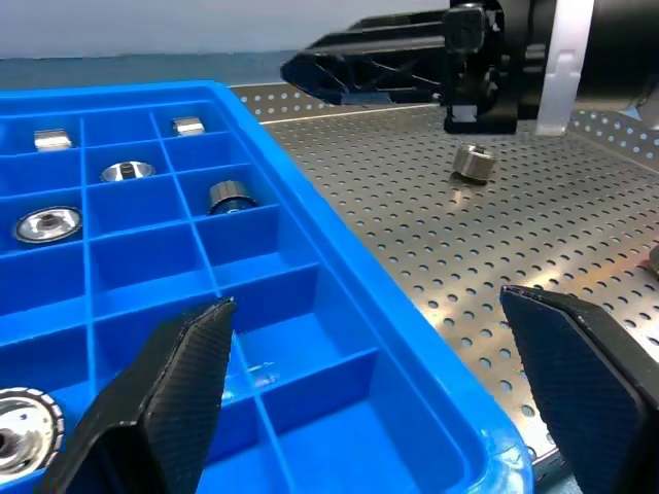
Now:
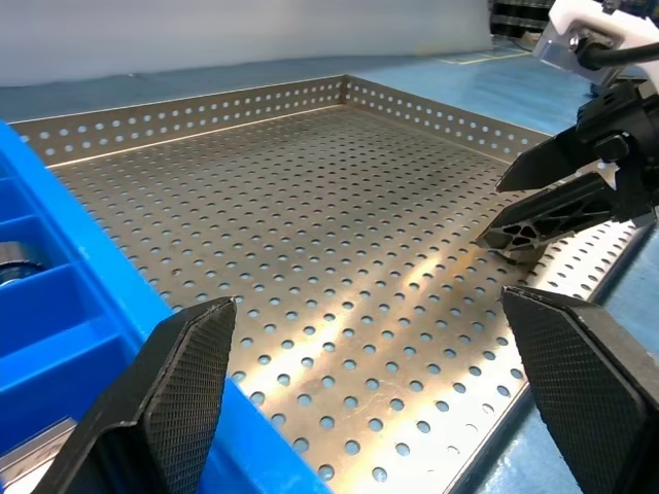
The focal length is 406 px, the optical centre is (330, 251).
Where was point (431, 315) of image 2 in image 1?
hidden
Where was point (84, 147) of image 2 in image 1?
[269, 112]
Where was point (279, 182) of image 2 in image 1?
[430, 166]
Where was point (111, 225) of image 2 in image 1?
hidden
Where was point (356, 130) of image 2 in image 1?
hidden
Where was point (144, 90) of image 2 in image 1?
hidden
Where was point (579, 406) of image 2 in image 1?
on the gripper
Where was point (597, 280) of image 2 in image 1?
out of view
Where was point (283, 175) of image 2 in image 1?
[434, 160]
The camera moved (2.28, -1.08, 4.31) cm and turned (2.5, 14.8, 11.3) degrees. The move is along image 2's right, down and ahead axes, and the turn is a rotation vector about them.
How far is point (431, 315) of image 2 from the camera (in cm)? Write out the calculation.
Same point in image 1: hidden, so can't triangulate
Depth ≈ 23.3 cm
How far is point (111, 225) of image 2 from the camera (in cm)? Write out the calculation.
Same point in image 1: hidden, so can't triangulate
Depth ≈ 28.0 cm
